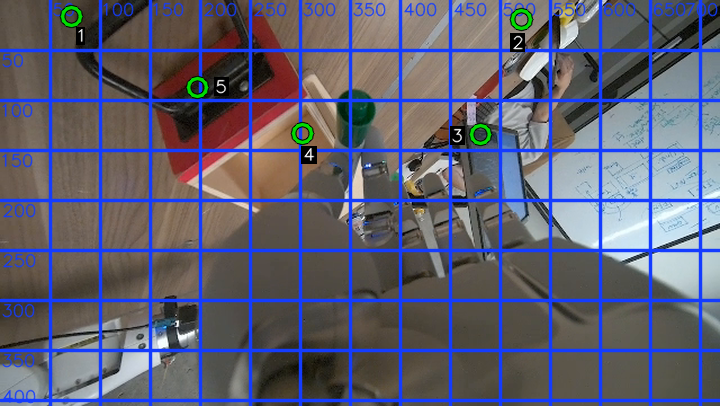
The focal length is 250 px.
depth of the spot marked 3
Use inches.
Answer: 30.1 inches
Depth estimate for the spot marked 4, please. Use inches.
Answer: 12.1 inches
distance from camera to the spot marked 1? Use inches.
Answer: 6.1 inches
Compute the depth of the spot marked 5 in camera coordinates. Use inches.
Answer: 7.3 inches
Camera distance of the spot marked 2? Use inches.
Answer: 16.6 inches
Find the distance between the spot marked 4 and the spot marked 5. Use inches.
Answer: 5.2 inches
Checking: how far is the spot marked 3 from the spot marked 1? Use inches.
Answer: 32.6 inches
